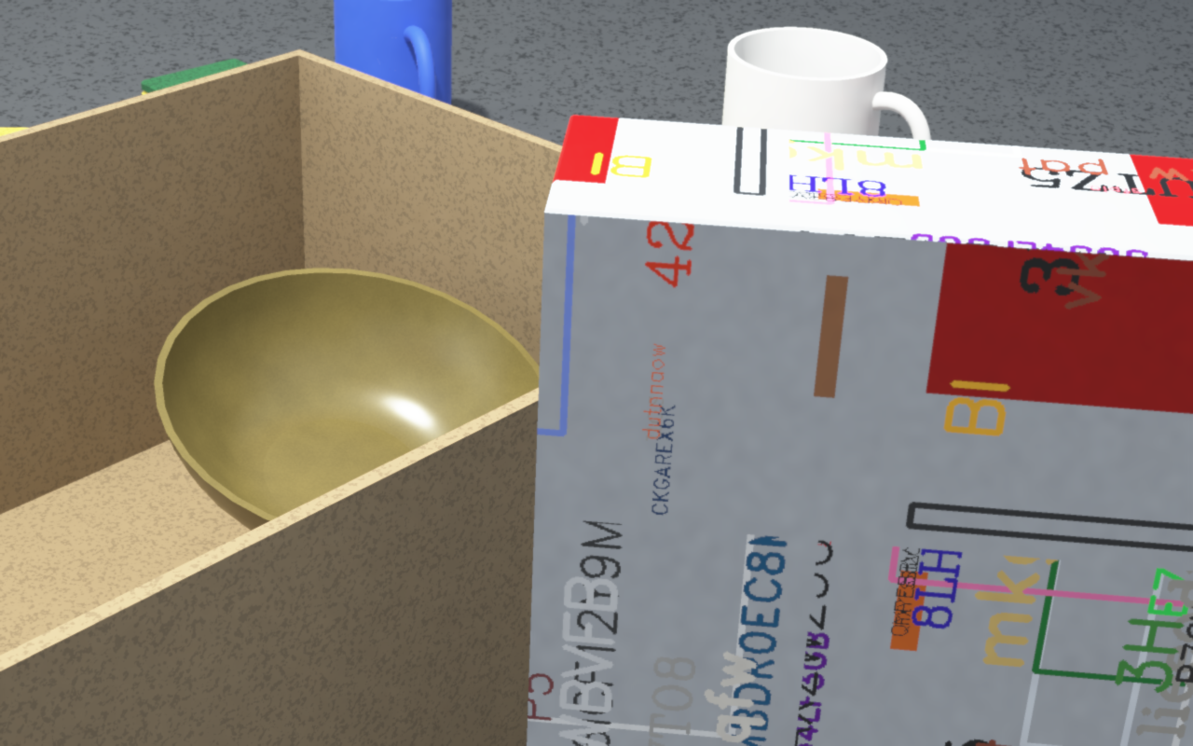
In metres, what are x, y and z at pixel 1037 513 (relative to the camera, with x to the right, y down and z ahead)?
(0.101, 0.032, 0.449)

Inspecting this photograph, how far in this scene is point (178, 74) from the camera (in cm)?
124.6

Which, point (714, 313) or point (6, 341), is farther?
point (6, 341)

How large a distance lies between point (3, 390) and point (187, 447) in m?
0.130

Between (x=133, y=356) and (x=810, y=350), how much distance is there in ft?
1.670

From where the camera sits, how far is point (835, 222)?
1.392ft

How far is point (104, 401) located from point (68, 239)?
83mm

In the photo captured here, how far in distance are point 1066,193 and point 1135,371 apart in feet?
0.146

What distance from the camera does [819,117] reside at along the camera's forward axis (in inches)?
43.51

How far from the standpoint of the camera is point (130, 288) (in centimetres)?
86.0

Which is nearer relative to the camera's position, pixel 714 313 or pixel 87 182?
pixel 714 313

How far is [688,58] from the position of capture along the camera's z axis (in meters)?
1.426

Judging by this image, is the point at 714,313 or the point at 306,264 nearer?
the point at 714,313

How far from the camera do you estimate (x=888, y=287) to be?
426mm

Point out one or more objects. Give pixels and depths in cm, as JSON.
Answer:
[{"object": "bowl", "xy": [324, 382], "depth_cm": 81.2}]

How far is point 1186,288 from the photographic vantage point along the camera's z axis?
1.377ft

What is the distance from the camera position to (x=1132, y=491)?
1.457 ft

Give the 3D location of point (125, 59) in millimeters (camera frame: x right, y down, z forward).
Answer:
(-330, -220, 1372)
